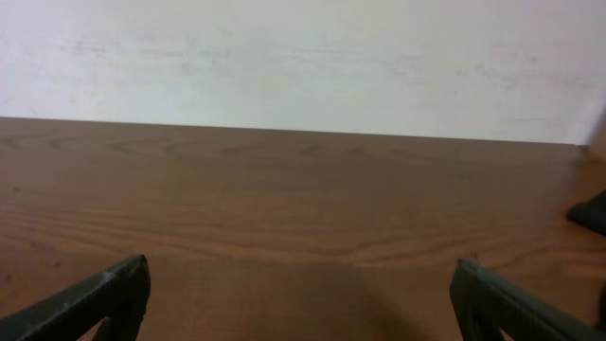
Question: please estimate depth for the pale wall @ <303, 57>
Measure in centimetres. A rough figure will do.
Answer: About 54 centimetres

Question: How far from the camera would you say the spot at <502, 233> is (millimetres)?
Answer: About 377 millimetres

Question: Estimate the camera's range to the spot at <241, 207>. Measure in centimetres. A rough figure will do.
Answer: About 40 centimetres

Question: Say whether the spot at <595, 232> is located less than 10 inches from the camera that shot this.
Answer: No

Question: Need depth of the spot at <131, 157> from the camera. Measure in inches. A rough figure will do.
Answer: About 19 inches

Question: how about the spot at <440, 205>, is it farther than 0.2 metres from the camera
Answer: Yes

